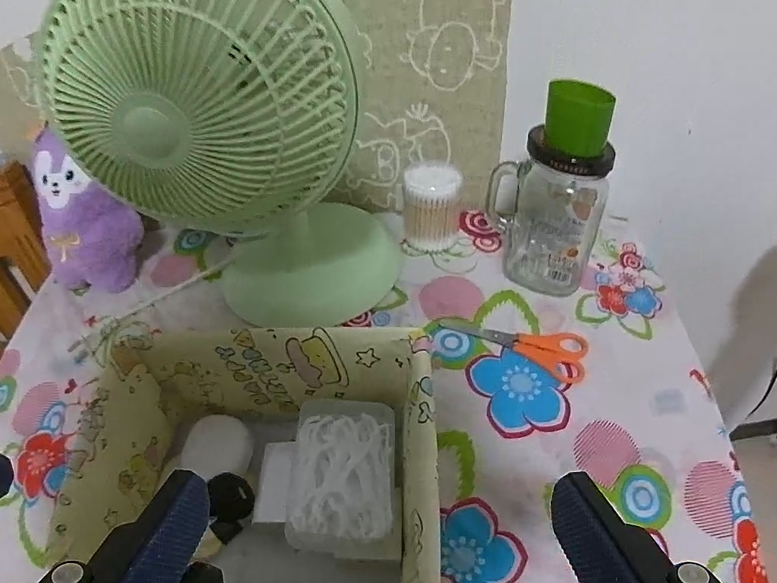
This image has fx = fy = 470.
### If the cotton-swab jar is struck on the side facing toward the green desk fan, which way does it get knocked from the camera's view, right or left?
right

### To slide the green desk fan away from the centre of the photo, which side of it should you push on, left or right?
right

### If the image were rotated 90 degrees clockwise, would the cotton-swab jar be above or below the green cup?
above

### Would the NumPy slice img[:, img.shape[1] // 2:] include the green cup?
yes

### For someone behind the camera facing the same way, is the white oval case near <219, 445> on their right-hand side?
no

